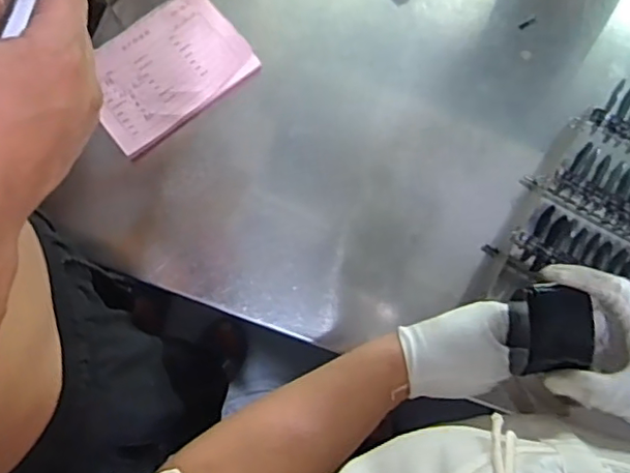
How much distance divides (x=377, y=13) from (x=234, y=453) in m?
0.508

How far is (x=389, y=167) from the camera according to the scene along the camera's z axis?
660mm

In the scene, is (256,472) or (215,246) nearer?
(256,472)

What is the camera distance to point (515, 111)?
2.201ft

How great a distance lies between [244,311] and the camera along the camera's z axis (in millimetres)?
624

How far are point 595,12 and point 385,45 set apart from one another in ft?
0.791

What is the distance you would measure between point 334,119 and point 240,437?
0.355m

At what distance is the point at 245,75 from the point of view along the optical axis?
0.667m

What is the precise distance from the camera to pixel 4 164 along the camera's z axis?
0.283m

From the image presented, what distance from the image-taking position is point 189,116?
0.654 metres

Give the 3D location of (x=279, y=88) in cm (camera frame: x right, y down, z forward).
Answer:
(-3.8, -15.9, 66.4)

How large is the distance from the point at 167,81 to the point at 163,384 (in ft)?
1.039

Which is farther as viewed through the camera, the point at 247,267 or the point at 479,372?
the point at 247,267

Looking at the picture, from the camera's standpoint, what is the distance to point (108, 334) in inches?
20.35

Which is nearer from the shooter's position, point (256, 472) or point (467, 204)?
point (256, 472)

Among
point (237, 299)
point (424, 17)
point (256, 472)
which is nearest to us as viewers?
point (256, 472)

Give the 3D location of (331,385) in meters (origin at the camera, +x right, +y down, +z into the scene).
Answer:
(0.012, 0.106, 0.443)

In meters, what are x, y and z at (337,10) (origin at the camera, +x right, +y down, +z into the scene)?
(0.026, -0.258, 0.707)

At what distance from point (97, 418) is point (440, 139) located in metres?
0.432

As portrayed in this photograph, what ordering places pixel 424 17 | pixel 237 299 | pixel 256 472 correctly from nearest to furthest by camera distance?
pixel 256 472
pixel 237 299
pixel 424 17

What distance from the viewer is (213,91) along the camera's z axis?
2.161 ft

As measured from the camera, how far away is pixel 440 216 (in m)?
0.658

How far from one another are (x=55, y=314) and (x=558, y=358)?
349 millimetres
